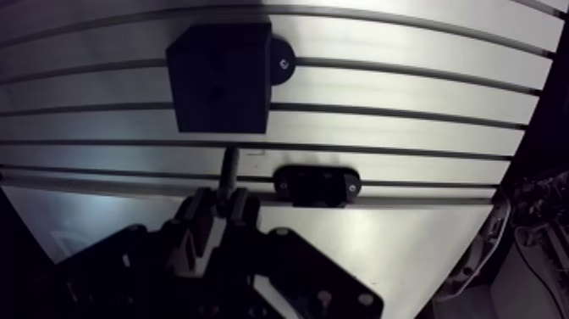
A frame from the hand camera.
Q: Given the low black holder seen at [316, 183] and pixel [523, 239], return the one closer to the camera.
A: low black holder seen at [316, 183]
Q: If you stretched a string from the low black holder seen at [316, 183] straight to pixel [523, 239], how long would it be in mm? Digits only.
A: 1928
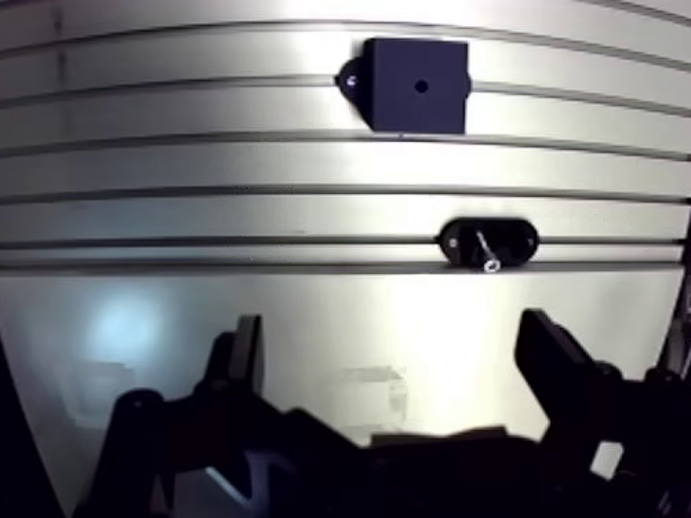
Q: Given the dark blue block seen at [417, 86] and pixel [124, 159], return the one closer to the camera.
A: dark blue block seen at [417, 86]
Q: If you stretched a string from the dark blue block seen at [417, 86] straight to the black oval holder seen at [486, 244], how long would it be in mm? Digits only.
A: 172
